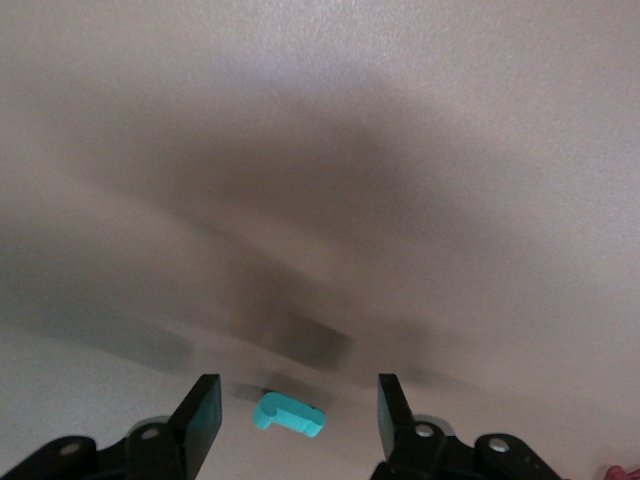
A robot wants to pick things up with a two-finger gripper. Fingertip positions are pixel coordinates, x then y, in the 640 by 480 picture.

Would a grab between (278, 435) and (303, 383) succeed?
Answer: Yes

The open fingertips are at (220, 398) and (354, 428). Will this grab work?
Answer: Yes

